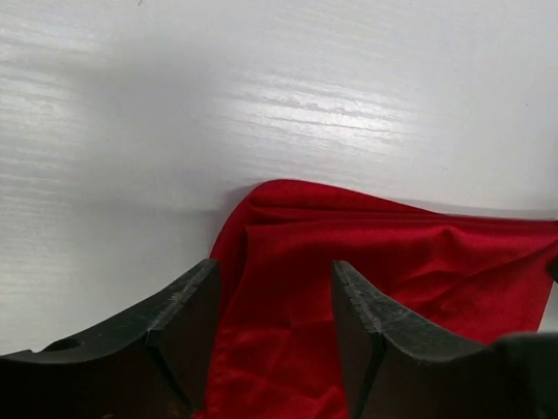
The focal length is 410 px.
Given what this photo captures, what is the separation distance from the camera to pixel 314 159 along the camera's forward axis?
0.20m

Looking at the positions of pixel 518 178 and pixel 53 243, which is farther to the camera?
pixel 518 178

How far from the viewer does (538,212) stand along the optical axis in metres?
0.27

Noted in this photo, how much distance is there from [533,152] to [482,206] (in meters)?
0.05

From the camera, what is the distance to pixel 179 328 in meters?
0.09

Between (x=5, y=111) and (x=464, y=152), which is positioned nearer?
(x=5, y=111)

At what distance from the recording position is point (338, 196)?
0.21 m

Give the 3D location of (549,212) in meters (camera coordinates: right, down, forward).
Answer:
(0.185, 0.002, 0.270)

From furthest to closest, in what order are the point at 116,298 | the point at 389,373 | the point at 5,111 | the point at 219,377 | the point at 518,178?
the point at 518,178 > the point at 219,377 > the point at 116,298 > the point at 5,111 > the point at 389,373

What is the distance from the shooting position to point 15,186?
16.1 cm

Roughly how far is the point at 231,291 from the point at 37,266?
84 millimetres

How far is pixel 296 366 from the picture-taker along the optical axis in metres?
0.23

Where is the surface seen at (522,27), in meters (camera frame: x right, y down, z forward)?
(0.136, -0.102, 0.224)

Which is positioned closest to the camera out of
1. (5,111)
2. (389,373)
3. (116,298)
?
(389,373)

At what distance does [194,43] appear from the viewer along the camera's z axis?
170mm

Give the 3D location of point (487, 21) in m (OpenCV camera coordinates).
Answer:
(0.111, -0.101, 0.215)

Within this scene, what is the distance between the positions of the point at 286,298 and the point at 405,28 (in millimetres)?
148

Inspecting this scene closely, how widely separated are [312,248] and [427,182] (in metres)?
0.08

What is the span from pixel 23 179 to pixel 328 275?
0.472ft

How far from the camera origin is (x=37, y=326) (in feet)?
0.58

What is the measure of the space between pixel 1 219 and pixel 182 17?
109 mm

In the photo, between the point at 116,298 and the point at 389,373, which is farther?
the point at 116,298

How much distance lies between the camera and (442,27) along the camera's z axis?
0.21 metres
